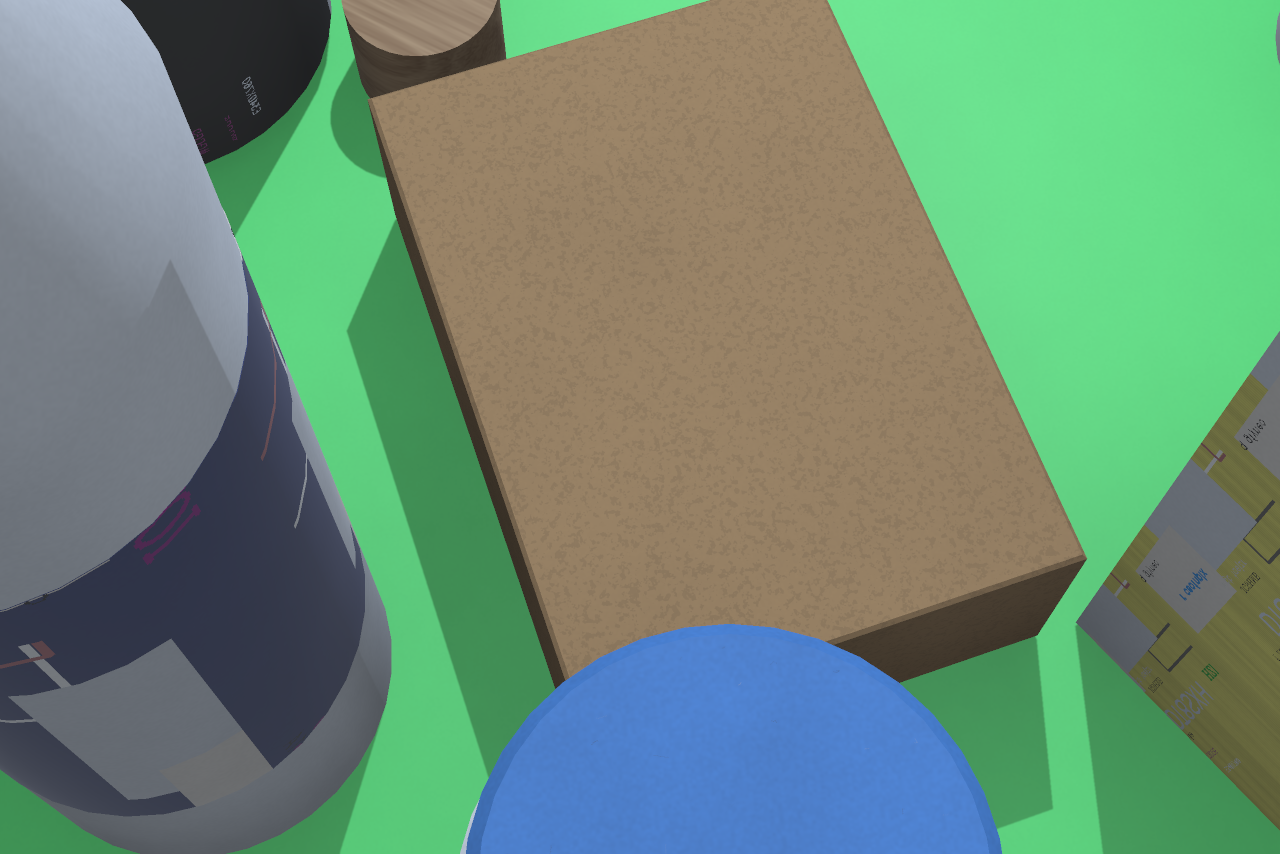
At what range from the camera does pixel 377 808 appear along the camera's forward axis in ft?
1.201

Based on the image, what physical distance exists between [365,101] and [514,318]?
100 mm

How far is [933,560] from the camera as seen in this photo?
335mm

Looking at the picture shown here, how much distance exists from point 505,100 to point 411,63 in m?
0.041

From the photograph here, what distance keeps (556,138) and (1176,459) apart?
0.145 metres

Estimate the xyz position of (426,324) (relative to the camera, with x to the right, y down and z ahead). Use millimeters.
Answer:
(-46, -22, 407)

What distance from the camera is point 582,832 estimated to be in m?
0.234

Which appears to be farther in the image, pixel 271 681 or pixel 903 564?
pixel 903 564

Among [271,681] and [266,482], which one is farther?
[271,681]

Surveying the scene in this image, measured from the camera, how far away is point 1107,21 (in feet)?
1.437

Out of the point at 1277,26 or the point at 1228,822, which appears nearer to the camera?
the point at 1228,822

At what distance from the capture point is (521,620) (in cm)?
38.1

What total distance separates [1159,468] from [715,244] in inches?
4.28

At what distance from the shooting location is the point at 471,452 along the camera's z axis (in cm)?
39.6

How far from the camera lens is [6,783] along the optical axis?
14.50 inches

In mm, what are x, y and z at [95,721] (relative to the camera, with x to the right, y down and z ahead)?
(-78, 42, 271)

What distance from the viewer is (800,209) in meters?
0.363

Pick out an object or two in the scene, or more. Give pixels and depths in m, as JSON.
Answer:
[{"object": "box", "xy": [719, 347], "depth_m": 0.352}]
